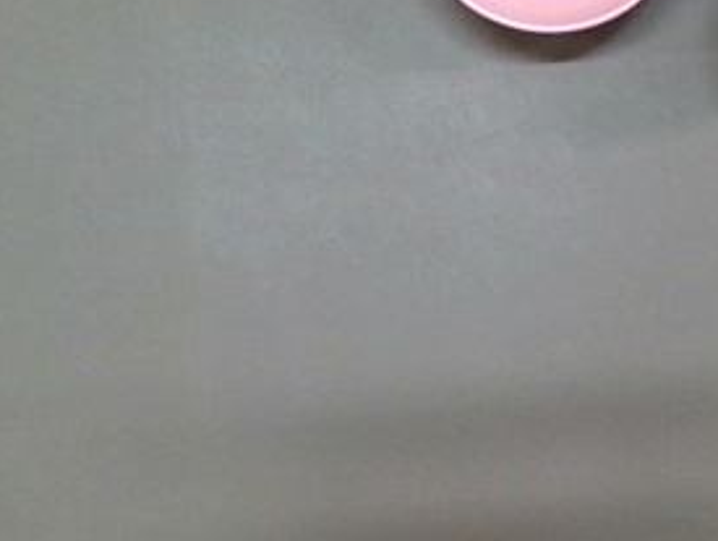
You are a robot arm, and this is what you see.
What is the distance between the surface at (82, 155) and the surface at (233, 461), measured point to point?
18.2 cm

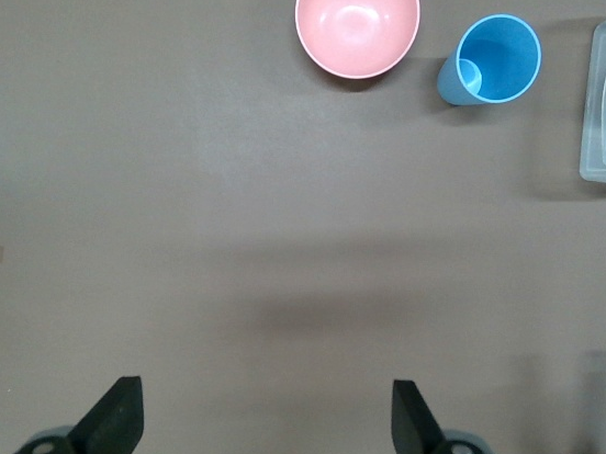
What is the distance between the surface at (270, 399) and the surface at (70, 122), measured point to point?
44.5 cm

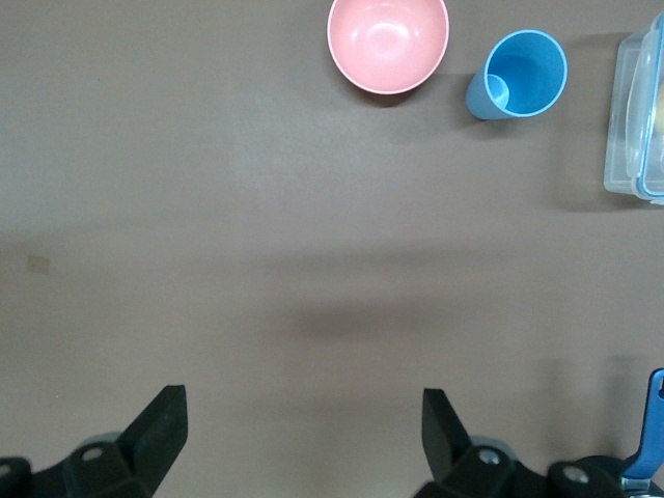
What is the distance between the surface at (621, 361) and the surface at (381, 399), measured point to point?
34.3 cm

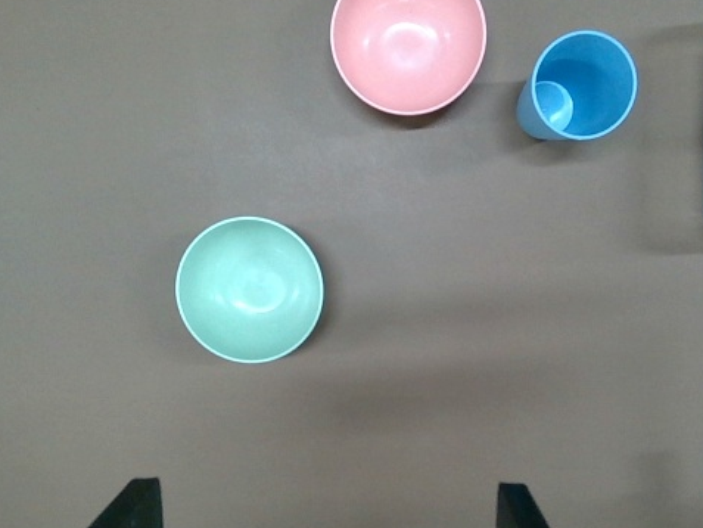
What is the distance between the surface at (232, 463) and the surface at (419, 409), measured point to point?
20.4 cm

